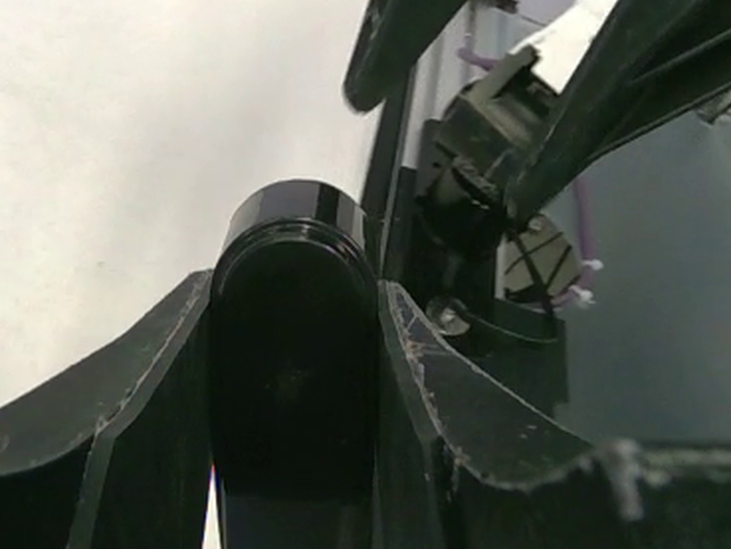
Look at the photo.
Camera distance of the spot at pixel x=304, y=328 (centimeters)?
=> Somewhere near 11.4 centimeters.
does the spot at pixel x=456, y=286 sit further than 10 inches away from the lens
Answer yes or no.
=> yes
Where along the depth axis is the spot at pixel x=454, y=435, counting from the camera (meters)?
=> Somewhere near 0.081 meters.
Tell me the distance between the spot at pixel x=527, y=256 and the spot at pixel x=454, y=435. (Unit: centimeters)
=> roughly 51.7 centimeters
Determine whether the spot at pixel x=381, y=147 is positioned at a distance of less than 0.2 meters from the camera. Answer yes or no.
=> no
